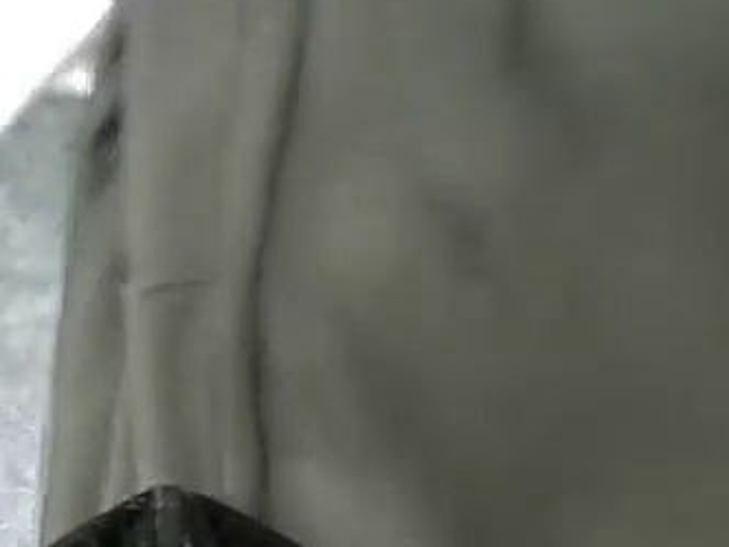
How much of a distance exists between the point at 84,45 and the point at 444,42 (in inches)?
1.83

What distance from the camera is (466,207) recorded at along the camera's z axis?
0.450 feet

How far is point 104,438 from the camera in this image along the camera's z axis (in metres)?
0.139

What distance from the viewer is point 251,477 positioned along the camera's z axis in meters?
0.136

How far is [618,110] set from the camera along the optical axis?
0.458 ft

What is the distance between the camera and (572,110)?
0.456 feet

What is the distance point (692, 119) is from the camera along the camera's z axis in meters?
0.141

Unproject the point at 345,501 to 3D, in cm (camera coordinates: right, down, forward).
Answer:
(-0.2, 3.2, 13.8)

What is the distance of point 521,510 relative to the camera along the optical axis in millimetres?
142

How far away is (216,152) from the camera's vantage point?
0.428ft

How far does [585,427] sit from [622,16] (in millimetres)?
55

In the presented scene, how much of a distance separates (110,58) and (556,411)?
7.7 centimetres

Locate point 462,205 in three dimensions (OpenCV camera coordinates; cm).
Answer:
(1.3, -0.9, 13.7)

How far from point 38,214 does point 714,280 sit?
0.304 feet

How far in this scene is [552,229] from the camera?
141mm

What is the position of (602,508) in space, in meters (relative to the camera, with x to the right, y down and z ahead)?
(0.033, 0.033, 0.143)

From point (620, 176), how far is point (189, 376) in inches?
2.50
